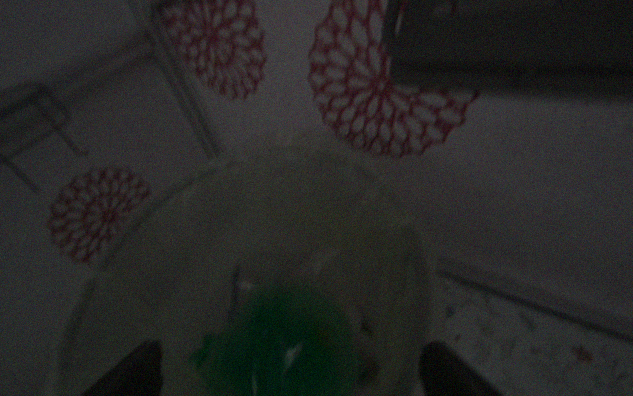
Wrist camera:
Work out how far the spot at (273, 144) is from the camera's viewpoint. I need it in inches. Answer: 11.2 inches.
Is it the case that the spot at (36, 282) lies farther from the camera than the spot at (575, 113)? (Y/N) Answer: Y.
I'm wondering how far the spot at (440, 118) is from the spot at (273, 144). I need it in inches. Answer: 8.4 inches.
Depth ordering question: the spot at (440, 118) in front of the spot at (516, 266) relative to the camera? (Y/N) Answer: Y.
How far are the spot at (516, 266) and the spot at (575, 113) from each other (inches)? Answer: 9.6 inches.
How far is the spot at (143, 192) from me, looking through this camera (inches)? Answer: 20.1 inches.
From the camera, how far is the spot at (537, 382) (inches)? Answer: 14.1 inches.
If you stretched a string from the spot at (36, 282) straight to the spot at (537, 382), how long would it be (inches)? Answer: 28.3 inches.
